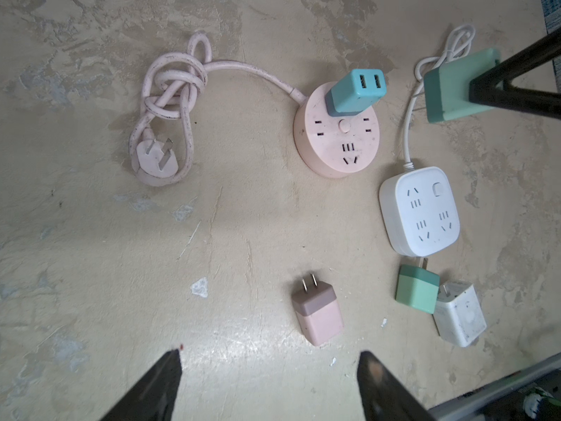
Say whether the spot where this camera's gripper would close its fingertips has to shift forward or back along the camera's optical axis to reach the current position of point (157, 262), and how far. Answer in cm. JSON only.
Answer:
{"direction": "forward", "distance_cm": 11.9}

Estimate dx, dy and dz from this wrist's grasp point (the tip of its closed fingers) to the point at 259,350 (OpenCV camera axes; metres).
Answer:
(-0.017, 0.084, 0.146)

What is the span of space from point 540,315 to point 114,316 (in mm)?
620

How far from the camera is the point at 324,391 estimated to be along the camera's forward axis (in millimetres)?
264

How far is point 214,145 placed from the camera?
9.53 inches

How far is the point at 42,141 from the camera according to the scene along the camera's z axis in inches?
7.45

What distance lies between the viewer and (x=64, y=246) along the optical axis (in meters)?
0.19

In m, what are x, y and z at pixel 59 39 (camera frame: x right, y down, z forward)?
(-0.200, -0.145, 0.199)

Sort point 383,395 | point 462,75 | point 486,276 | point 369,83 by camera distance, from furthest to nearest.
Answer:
point 486,276 → point 369,83 → point 462,75 → point 383,395

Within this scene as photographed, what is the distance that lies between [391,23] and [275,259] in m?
0.37

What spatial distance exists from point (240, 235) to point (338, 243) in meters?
0.12

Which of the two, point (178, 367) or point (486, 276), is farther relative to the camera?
point (486, 276)

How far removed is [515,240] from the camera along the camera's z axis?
415 mm

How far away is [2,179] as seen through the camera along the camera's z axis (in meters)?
0.18

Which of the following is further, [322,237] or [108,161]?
[322,237]

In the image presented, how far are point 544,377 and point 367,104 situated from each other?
0.50m

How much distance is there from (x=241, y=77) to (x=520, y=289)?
1.733 ft

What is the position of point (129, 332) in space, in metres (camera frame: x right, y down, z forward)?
(-0.132, 0.099, 0.202)

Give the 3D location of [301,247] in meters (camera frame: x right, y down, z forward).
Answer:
(0.022, 0.039, 0.268)

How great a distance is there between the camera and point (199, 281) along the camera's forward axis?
22.6 cm

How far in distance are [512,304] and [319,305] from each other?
0.37 m

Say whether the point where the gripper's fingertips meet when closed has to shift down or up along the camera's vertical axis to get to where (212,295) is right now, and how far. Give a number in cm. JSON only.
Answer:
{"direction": "down", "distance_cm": 2.9}

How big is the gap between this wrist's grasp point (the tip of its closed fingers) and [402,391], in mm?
47

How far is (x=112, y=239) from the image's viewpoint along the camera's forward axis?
0.664ft

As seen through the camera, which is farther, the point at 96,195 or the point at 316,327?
the point at 316,327

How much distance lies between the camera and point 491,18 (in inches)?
17.92

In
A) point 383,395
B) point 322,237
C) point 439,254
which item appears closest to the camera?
point 383,395
